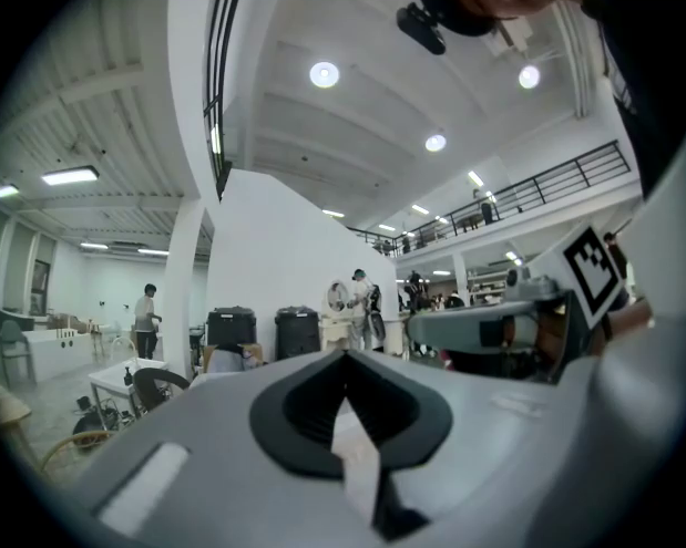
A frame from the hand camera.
front-most of the spot at x=395, y=351, the spot at x=333, y=342 - The spot at x=333, y=342
nearer item, the spot at x=380, y=224 vs the spot at x=290, y=287 - The spot at x=290, y=287
the spot at x=356, y=223 z-depth - 31 feet
